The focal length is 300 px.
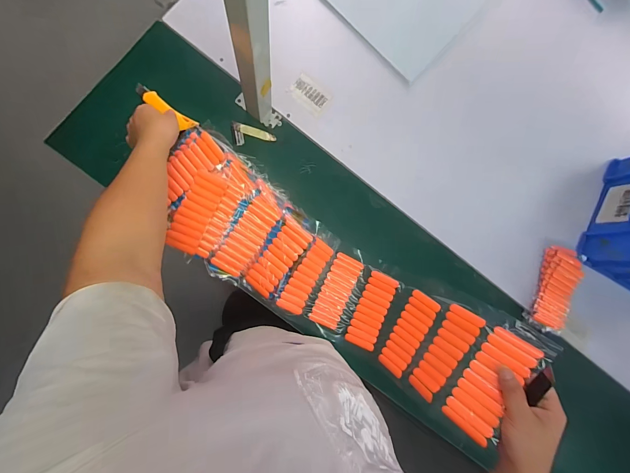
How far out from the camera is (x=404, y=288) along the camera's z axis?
59.1 cm

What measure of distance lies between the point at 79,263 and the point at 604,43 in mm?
1291

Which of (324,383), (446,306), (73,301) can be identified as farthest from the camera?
(446,306)

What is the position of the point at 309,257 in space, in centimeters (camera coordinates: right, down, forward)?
(-1.2, 4.2, 59.6)

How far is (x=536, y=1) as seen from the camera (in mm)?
829

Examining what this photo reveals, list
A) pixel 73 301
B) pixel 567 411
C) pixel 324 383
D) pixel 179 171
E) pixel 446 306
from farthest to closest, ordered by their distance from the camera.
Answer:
pixel 567 411
pixel 179 171
pixel 446 306
pixel 324 383
pixel 73 301

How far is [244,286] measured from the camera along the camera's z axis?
613mm

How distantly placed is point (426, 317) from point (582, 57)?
909mm

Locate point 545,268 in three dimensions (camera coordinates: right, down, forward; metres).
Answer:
(0.555, 0.076, 0.723)

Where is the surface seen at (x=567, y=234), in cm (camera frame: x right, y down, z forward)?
(66.2, -0.5, 78.7)

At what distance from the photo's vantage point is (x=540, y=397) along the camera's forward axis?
14.69 inches

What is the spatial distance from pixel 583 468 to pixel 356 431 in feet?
3.097

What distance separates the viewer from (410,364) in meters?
0.528

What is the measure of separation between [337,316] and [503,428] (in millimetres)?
331

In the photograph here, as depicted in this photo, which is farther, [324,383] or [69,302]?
[324,383]

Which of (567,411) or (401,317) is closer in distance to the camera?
(401,317)

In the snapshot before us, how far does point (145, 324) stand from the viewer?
9.71 inches

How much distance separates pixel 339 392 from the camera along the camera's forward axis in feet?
1.081

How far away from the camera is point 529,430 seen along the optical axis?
0.356 m

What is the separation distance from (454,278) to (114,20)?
243.0cm

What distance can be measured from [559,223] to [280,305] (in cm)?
78.0

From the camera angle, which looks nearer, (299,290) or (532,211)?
(299,290)

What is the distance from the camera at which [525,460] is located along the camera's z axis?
1.148 feet
